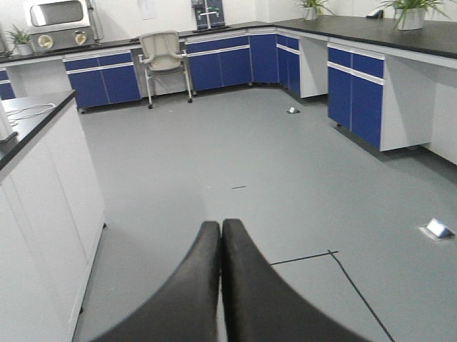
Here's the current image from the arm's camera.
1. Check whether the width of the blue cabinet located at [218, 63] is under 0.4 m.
no
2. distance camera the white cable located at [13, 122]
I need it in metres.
Maybe 1.250 m.
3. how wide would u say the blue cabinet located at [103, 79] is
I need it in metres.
It's about 0.780 m across.
